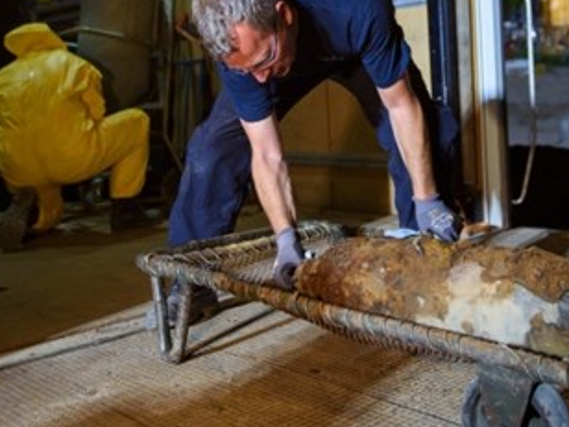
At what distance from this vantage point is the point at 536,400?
1.58 meters

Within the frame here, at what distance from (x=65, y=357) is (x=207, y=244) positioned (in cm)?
61

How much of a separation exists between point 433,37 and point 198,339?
217 centimetres

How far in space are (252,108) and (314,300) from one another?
3.11 ft

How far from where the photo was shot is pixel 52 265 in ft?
14.2

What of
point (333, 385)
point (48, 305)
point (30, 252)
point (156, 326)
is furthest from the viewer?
point (30, 252)

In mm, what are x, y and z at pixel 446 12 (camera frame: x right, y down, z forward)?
(877, -1095, 3966)

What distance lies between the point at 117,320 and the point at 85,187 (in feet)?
11.7

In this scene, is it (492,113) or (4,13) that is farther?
(4,13)

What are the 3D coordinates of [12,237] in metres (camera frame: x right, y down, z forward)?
(-1.61, 0.13, 4.79)

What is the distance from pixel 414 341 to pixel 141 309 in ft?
5.77

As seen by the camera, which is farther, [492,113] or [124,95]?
[124,95]

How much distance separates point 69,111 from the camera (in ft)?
15.0

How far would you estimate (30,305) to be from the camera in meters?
3.50

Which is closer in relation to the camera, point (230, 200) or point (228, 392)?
point (228, 392)

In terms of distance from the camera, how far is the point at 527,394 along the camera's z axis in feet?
5.12

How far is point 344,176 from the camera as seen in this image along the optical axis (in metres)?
5.33

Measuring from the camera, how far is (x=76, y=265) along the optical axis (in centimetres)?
429

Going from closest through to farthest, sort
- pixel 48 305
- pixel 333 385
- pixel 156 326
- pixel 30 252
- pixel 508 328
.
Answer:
pixel 508 328
pixel 333 385
pixel 156 326
pixel 48 305
pixel 30 252

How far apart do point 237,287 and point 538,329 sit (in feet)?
2.84

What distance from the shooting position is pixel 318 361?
250cm

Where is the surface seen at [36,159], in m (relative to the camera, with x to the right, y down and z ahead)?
(-1.45, -0.33, 4.65)

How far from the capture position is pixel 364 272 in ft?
6.87
